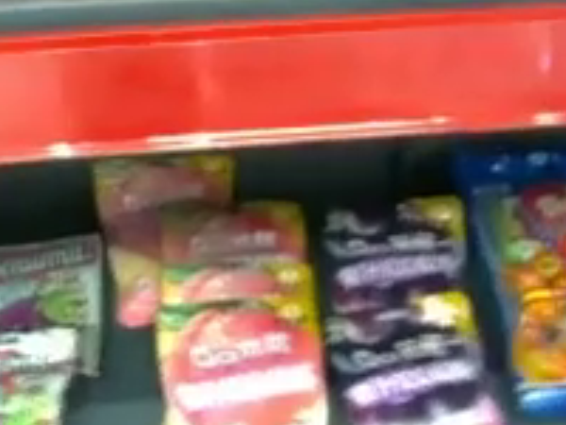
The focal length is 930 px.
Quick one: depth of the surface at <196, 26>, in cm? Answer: I'd estimate 29.2 cm.
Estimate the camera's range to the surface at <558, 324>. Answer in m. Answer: It's about 0.694 m away.
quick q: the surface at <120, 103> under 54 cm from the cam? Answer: Yep.
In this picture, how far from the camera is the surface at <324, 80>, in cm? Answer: Somewhere near 30.3 cm.
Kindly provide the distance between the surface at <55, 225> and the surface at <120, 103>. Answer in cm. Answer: 49.2 cm
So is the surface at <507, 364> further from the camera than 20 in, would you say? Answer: Yep.
